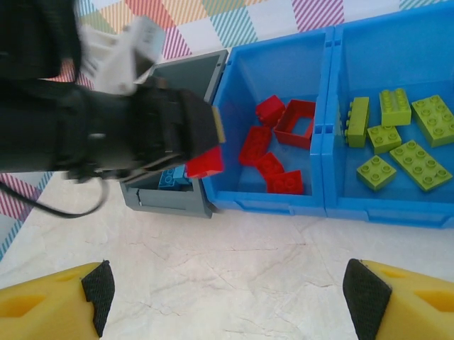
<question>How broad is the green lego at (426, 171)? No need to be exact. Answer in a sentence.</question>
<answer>That'd be about 34mm.</answer>
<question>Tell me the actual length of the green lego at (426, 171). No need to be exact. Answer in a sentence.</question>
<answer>I'd guess 62mm.</answer>
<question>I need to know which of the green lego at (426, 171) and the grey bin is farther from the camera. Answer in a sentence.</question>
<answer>I'd go with the grey bin.</answer>
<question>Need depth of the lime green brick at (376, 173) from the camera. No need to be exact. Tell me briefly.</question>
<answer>Maybe 332mm.</answer>
